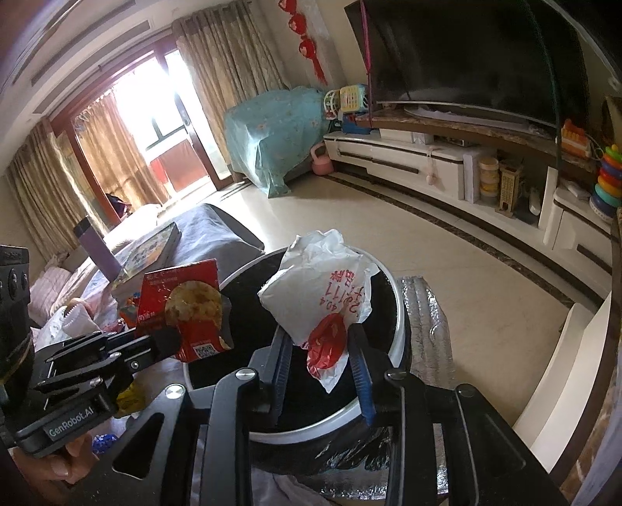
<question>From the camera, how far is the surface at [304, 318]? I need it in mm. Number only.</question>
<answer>114</answer>
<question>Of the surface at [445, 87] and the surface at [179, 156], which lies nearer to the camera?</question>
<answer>surface at [445, 87]</answer>
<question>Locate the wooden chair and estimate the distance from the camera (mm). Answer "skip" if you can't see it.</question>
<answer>skip</answer>
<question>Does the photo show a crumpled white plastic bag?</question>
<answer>yes</answer>
